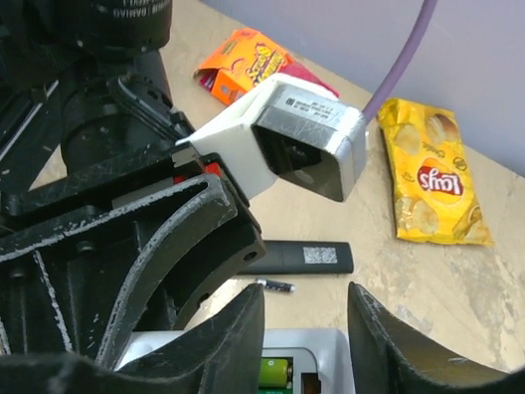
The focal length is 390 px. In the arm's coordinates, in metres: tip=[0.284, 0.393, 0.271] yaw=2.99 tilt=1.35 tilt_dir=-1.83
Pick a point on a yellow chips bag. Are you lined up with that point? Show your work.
Yellow chips bag: pixel (437, 208)
Spot straight below the gripper: (187, 372)
Offset right in the picture ≈ 0.301 m
Offset up in the picture ≈ 0.233 m
Picture right, in the arm's axes = (cos(yaw), sin(yaw)) = (cos(2.99), sin(2.99)) = (-0.989, 0.151)
Picture up, in the arm's axes = (-sin(yaw), cos(yaw)) = (-0.151, -0.989)
Move = offset right · picture right + offset up · picture up = 0.301 · (-0.989, 0.151) + 0.233 · (-0.151, -0.989) = (-0.333, -0.185) m
Goal = tip + move = (0.284, 0.393) + (-0.333, -0.185) = (-0.049, 0.208) m
Length of the move = √((-0.333)² + (-0.185)²) = 0.381 m
Lined up (within 0.02 m)? 0.381 ≥ 0.02, so no
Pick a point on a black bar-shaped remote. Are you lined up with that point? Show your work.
Black bar-shaped remote: pixel (286, 258)
Spot straight below the gripper: (187, 372)
Offset right in the picture ≈ 0.086 m
Offset up in the picture ≈ 0.124 m
Picture right, in the arm's axes = (cos(yaw), sin(yaw)) = (cos(2.99), sin(2.99)) = (-0.989, 0.151)
Picture up, in the arm's axes = (-sin(yaw), cos(yaw)) = (-0.151, -0.989)
Move = offset right · picture right + offset up · picture up = 0.086 · (-0.989, 0.151) + 0.124 · (-0.151, -0.989) = (-0.104, -0.110) m
Goal = tip + move = (0.284, 0.393) + (-0.104, -0.110) = (0.180, 0.283) m
Length of the move = √((-0.104)² + (-0.110)²) = 0.151 m
Lined up (within 0.02 m)? 0.151 ≥ 0.02, so no
